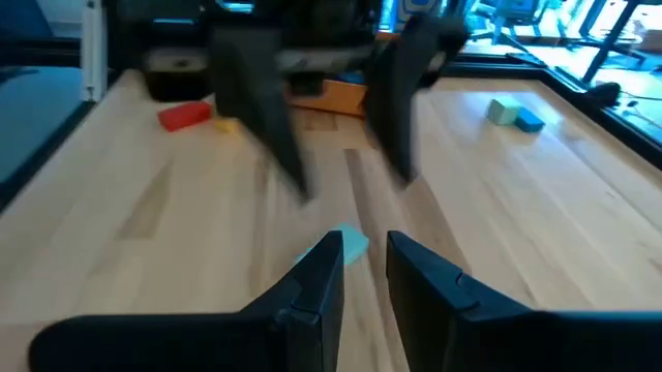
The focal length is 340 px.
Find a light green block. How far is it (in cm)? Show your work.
Location: (504, 107)
Endpoints: (489, 105), (517, 115)
Span in the image = sqrt((517 - 489)^2 + (115 - 105)^2) = 30 px
Real span: about 4.1 cm
Distance from the camera = focal length * real span / span in the image = 340 * 4.1 / 30 = 46.5 cm
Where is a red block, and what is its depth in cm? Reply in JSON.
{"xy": [180, 117], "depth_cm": 40.7}
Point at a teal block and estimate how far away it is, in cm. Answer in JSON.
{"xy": [355, 241], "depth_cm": 28.3}
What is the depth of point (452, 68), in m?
0.60
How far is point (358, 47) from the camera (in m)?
0.19
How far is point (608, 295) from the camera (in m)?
0.28
